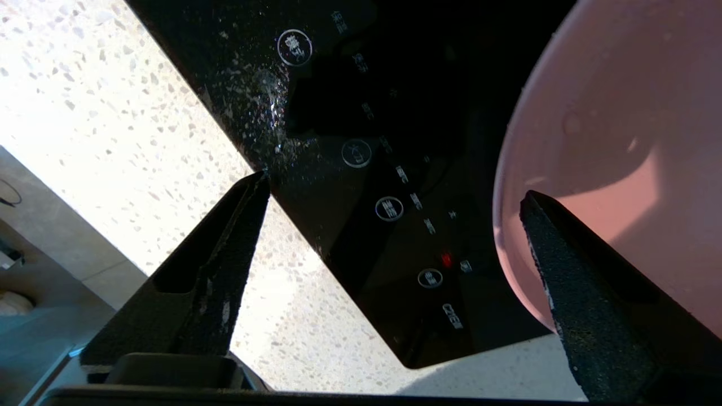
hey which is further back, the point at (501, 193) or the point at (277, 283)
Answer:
The point at (277, 283) is farther.
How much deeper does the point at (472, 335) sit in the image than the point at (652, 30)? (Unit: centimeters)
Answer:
Around 9.3 cm deeper.
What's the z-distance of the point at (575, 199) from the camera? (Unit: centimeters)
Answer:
That's 15.6 cm.
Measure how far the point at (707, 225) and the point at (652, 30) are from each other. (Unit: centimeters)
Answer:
About 9.5 cm apart.
